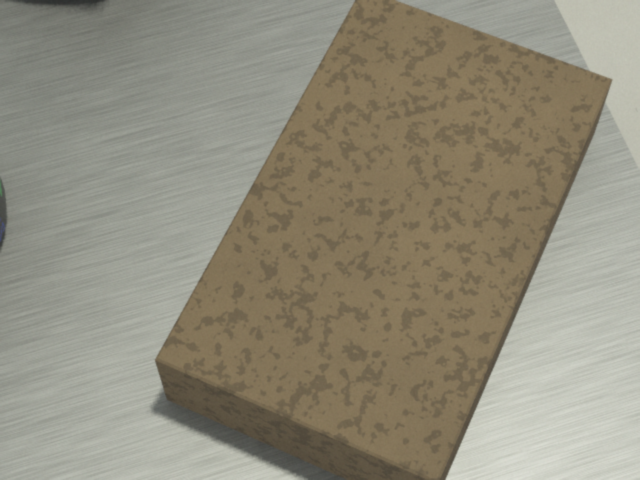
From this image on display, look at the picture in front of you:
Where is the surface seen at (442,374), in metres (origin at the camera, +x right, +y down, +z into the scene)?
(0.038, 0.042, 0.411)

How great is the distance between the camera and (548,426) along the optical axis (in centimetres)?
44.1

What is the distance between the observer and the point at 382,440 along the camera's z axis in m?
0.401

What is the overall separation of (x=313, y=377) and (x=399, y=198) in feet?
0.228

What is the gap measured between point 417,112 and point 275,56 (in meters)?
0.080

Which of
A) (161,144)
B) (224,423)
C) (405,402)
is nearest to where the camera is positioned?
(405,402)

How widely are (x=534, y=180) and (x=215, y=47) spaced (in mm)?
143

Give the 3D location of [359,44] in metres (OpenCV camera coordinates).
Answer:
(0.014, -0.069, 0.468)

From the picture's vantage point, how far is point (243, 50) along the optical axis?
51.2 cm

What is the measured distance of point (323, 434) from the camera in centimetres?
40.3

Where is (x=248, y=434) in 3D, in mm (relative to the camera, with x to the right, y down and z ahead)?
(-24, 64, 438)

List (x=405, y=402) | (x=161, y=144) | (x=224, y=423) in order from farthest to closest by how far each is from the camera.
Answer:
(x=161, y=144)
(x=224, y=423)
(x=405, y=402)

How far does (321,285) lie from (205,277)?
37 millimetres

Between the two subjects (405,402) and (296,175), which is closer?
(405,402)

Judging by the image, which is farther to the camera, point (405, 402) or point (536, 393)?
point (536, 393)

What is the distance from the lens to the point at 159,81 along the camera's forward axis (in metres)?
0.506

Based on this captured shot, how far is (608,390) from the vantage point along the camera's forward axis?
17.60 inches

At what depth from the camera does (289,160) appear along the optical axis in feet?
1.465

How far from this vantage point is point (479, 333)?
1.368ft

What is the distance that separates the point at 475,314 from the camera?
0.420 metres

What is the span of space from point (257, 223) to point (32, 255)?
9.0 cm

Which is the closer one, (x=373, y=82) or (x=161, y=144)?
(x=373, y=82)

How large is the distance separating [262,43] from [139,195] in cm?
8.0
